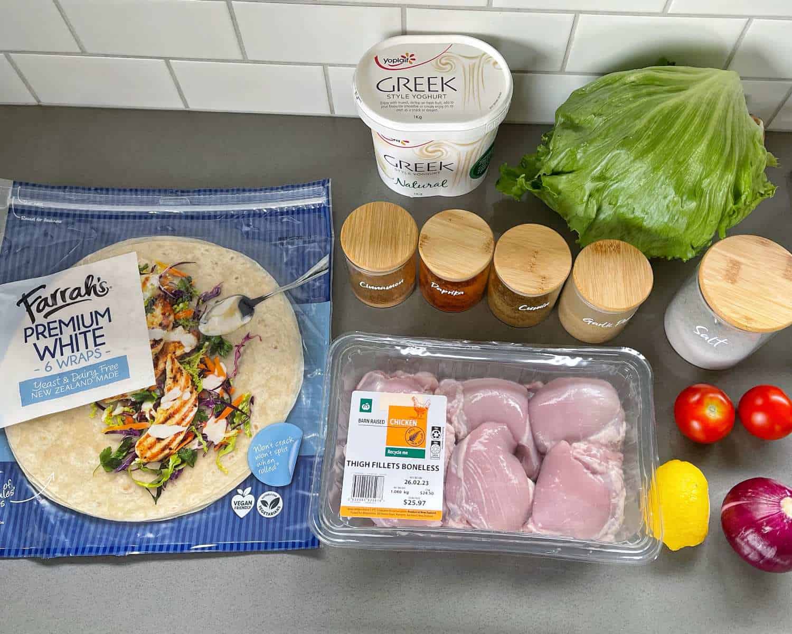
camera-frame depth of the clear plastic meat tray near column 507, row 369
76.3 cm
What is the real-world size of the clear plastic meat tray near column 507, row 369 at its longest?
26.0 cm
